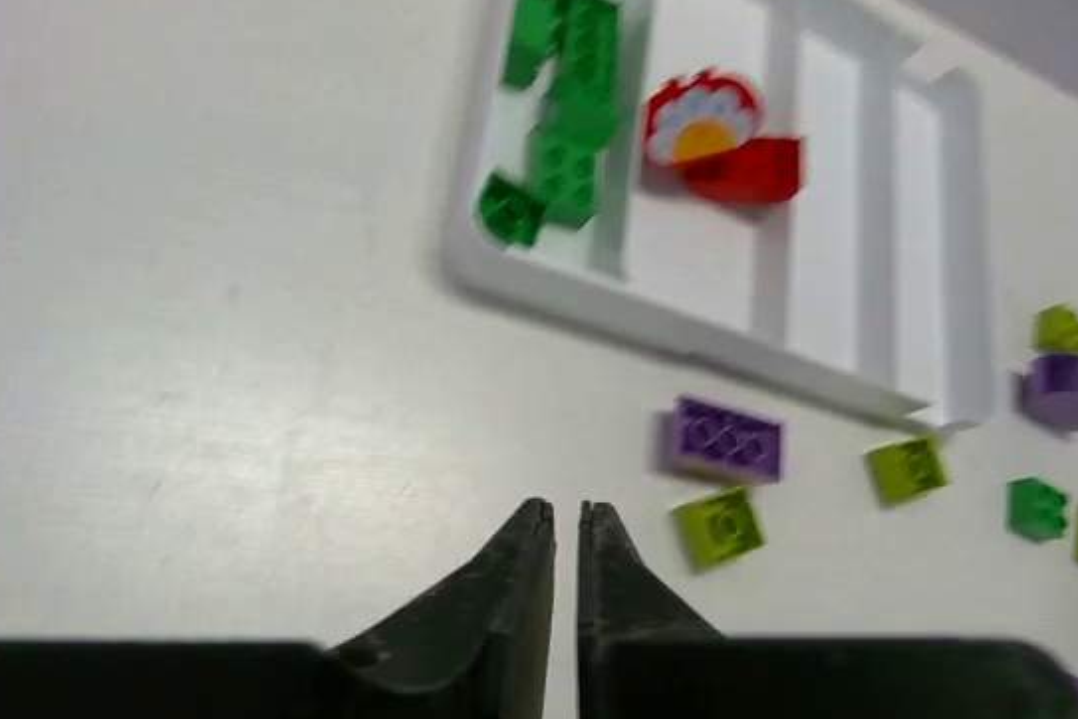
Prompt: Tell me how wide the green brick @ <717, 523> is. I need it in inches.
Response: My estimate is 1.5 inches.

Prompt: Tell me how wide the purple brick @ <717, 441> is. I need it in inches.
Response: My estimate is 1.4 inches.

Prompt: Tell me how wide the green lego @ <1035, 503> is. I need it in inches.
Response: My estimate is 1.4 inches.

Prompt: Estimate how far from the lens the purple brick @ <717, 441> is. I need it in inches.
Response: Somewhere near 15.2 inches.

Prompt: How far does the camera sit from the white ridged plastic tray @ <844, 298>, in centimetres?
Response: It's about 47.9 centimetres away.

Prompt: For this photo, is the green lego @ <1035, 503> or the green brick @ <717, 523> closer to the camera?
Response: That's the green brick.

